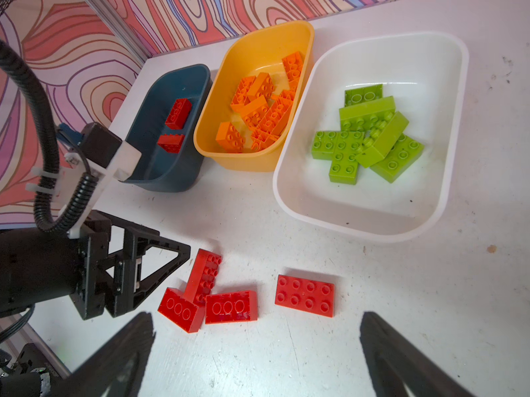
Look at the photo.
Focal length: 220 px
If a robot correctly reported which side of the studs-up brick at column 177, row 308 the red lego at column 307, row 295 is on, what did it report, right or left? Answer: right
In a horizontally flipped copy of this photo, which side of the red lego at column 307, row 295 would the studs-up brick at column 177, row 308 be on: right or left? Answer: right
Sliding the camera sideways to centre the white container at column 375, row 210, which way should it move, right or left? Answer: right
